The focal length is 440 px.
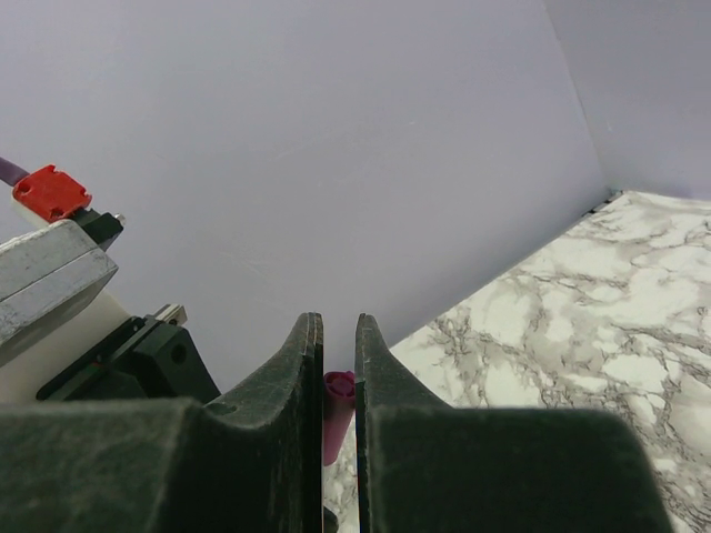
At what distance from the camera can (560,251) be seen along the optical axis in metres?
0.63

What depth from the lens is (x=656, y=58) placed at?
51.2cm

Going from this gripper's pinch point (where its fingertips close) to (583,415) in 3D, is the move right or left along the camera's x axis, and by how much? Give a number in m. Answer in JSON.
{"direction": "right", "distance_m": 0.023}

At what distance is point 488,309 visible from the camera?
0.61m

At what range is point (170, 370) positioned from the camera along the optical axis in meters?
0.18

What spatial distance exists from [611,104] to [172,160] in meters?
0.61

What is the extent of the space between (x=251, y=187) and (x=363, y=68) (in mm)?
216

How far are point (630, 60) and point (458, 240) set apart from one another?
319 millimetres

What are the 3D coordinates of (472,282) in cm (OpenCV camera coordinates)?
(18.4, 2.1, 70.5)

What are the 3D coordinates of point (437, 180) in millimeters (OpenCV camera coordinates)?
(116, -132, 643)

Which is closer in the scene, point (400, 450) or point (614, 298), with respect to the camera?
point (400, 450)

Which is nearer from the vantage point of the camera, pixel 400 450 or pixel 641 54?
pixel 400 450

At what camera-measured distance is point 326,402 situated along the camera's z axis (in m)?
0.11

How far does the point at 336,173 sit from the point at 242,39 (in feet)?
0.66

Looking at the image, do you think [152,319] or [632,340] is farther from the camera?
[632,340]

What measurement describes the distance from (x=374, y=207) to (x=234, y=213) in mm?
195

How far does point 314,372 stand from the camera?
0.10 meters

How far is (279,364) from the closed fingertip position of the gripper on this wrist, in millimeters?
52

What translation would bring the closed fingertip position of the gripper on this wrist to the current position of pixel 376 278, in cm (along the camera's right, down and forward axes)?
(3.2, -0.7, 51.3)

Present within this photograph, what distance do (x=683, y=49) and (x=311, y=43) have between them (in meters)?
0.43

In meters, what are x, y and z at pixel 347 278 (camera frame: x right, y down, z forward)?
(-0.017, 0.013, 0.651)

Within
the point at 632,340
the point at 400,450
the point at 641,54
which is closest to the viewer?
the point at 400,450

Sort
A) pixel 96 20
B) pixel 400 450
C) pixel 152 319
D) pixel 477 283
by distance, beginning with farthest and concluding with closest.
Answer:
1. pixel 477 283
2. pixel 96 20
3. pixel 152 319
4. pixel 400 450

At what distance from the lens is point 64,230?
0.456ft

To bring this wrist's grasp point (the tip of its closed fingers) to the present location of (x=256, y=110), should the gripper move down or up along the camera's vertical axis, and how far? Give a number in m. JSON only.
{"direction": "up", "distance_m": 0.222}

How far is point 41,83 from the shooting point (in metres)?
0.49

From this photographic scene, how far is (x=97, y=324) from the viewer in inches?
6.95
